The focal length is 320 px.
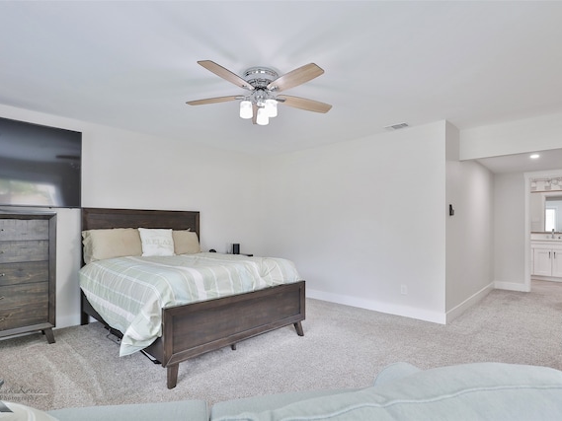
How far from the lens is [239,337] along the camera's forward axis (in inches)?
110

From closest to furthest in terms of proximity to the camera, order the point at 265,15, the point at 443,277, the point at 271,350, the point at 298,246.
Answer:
the point at 265,15 < the point at 271,350 < the point at 443,277 < the point at 298,246

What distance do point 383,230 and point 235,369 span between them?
2.67 m

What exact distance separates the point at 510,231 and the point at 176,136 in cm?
596

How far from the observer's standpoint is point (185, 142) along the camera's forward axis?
15.9ft

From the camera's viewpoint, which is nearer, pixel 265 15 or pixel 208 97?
pixel 265 15

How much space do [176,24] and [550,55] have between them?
262 cm

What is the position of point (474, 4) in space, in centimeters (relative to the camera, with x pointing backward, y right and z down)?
(-177, 108, -115)

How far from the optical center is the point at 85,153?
3.87m

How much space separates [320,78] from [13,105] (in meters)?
3.23

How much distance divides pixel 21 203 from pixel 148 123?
1602 mm

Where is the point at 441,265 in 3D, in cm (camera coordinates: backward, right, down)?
(-378, 191, 66)

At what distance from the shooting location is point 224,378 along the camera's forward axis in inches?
96.5

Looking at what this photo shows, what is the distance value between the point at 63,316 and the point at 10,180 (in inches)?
63.0

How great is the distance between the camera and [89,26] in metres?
1.99

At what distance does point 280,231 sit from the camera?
5.64 metres

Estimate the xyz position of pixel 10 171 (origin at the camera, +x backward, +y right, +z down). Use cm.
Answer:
(-332, -282, -41)

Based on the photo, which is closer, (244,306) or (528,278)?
(244,306)

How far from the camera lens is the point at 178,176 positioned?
4746 millimetres

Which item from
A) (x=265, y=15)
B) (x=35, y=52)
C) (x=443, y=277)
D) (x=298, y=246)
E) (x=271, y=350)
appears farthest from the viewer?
(x=298, y=246)

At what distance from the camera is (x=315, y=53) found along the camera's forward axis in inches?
89.6

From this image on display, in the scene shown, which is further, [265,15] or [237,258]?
[237,258]

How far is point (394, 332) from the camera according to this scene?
344cm
